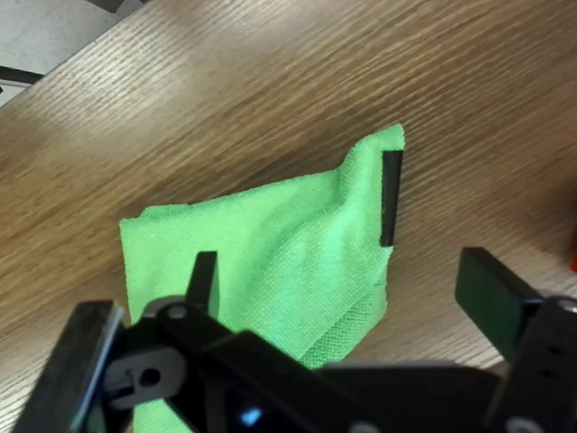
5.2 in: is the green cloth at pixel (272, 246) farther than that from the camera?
yes
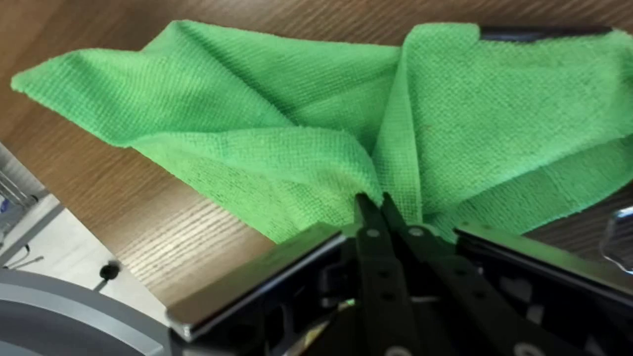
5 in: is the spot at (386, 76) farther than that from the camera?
yes
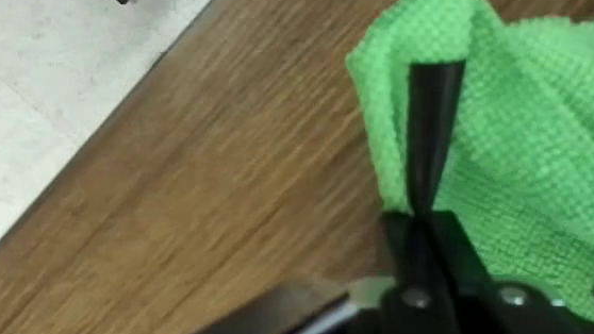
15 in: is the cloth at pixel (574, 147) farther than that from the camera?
no
